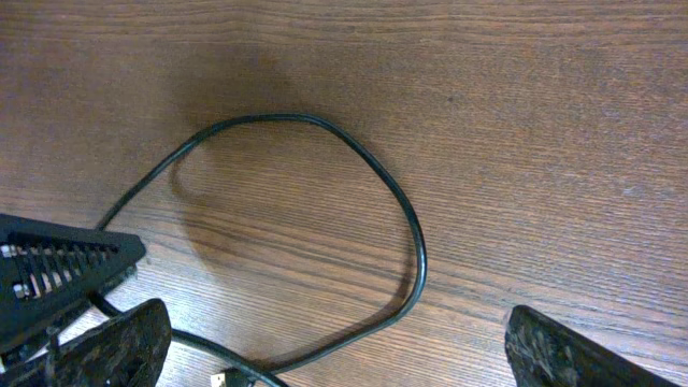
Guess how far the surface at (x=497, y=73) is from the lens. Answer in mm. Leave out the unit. 215
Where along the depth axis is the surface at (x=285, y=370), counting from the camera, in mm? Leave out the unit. 237
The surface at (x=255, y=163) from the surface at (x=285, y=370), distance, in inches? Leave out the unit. 6
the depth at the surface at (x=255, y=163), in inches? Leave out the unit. 10
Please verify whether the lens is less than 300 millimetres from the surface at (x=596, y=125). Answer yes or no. Yes
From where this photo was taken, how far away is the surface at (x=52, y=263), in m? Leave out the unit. 0.20
